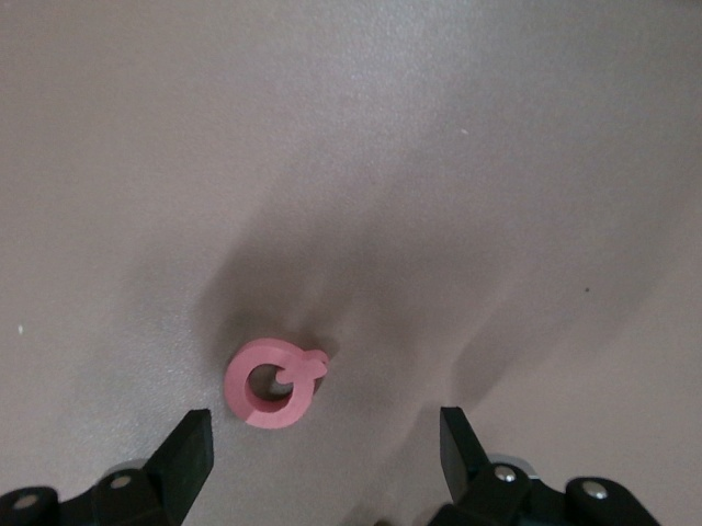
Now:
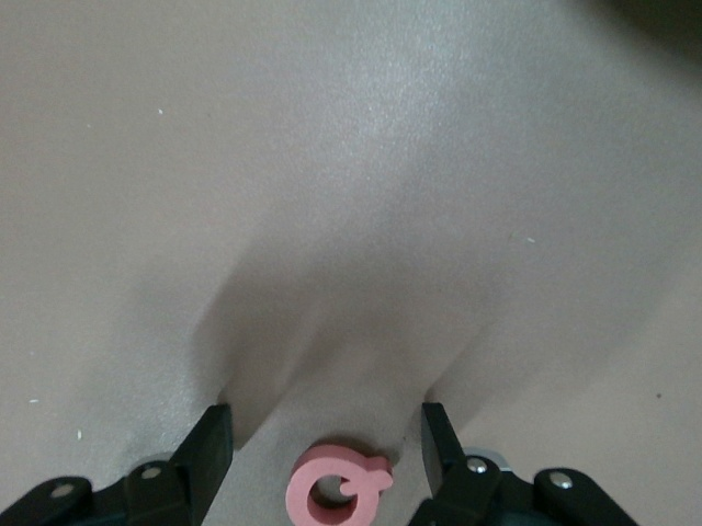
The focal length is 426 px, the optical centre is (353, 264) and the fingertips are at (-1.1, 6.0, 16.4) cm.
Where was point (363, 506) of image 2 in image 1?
[299, 394]
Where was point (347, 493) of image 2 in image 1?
[283, 382]
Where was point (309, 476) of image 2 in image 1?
[246, 364]
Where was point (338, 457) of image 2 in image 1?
[274, 347]
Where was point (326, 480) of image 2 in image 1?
[264, 371]
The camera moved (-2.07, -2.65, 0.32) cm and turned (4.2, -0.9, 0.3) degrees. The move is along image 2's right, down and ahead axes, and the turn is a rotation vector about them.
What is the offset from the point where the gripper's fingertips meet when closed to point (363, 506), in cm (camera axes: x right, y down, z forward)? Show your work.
Match in image 1: (299, 394)
Lens distortion: small
Without the rotation = (299, 394) rotated by (-4.2, 0.9, -0.3) degrees = (305, 429)
Disparity in y = 429 - 506 = -77 px
Pixels from centre = 429 - 264 = 165 px
Depth = (focal length * move down - pixels from centre * move ahead) / disparity = (426 * (-2.65) - 165 * 0.32) / (-77) = (-1128.9 - 52.8) / (-77) = -1181.7 / (-77) = 15.3 cm
Right of the camera = (x - centre x) * depth / focal length = (363 - 353) * 15.3 / 426 = 0.4 cm
Down from the camera = (y - centre y) * depth / focal length = (506 - 264) * 15.3 / 426 = 8.7 cm
Offset = (right, down, depth) - fingertips = (0.4, 8.7, 15.3) - (-1.1, 6.0, 16.4) = (1.5, 2.7, -1.1) cm
If I closed now, would that point be between the fingertips? no
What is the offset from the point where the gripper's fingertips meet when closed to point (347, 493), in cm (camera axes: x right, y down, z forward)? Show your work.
Match in image 1: (283, 382)
Lens distortion: small
Without the rotation = (283, 382) rotated by (-4.2, 0.9, -0.3) degrees = (289, 416)
Disparity in y = 416 - 493 = -77 px
Pixels from centre = 416 - 264 = 152 px
Depth = (focal length * move down - pixels from centre * move ahead) / disparity = (426 * (-2.65) - 152 * 0.32) / (-77) = (-1128.9 - 48.64) / (-77) = -1177.54 / (-77) = 15.3 cm
Right of the camera = (x - centre x) * depth / focal length = (347 - 353) * 15.3 / 426 = -0.2 cm
Down from the camera = (y - centre y) * depth / focal length = (493 - 264) * 15.3 / 426 = 8.2 cm
Offset = (right, down, depth) - fingertips = (-0.2, 8.2, 15.3) - (-1.1, 6.0, 16.4) = (0.9, 2.2, -1.1) cm
If I closed now, would that point be between the fingertips? no
